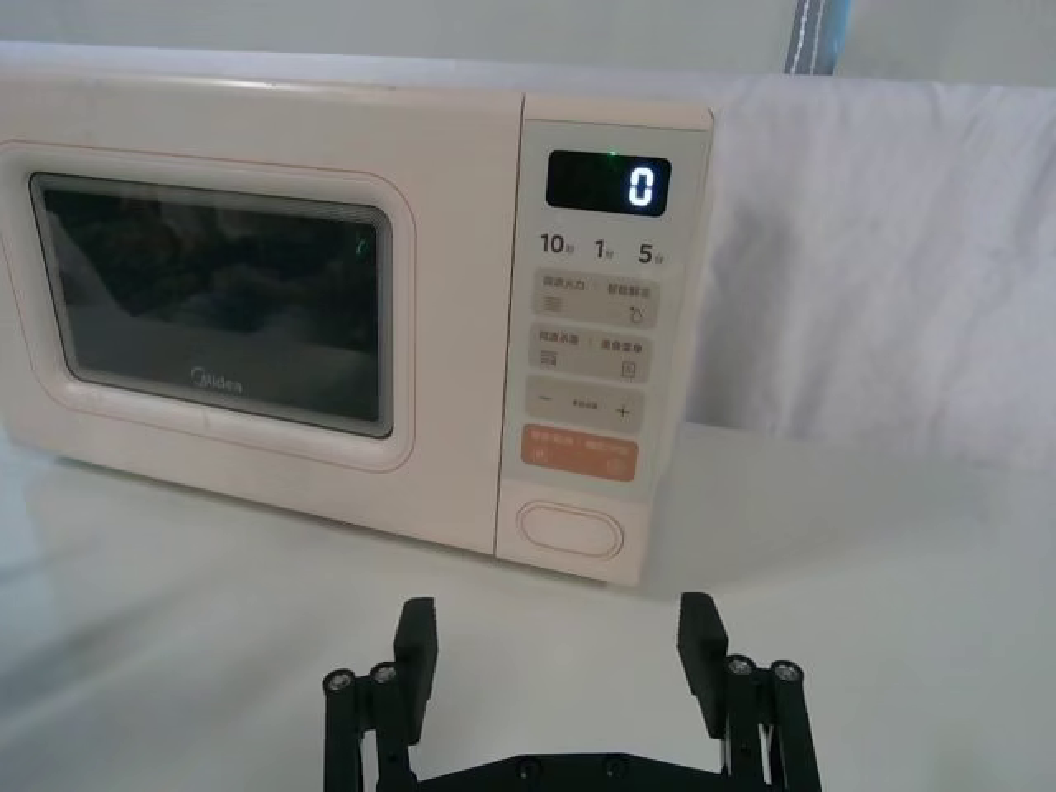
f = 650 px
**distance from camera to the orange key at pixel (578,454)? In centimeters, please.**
The orange key at pixel (578,454) sits about 32.7 cm away.

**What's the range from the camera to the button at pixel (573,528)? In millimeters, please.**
About 344 mm from the camera.

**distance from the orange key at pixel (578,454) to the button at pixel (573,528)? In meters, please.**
Roughly 0.044 m in a straight line.

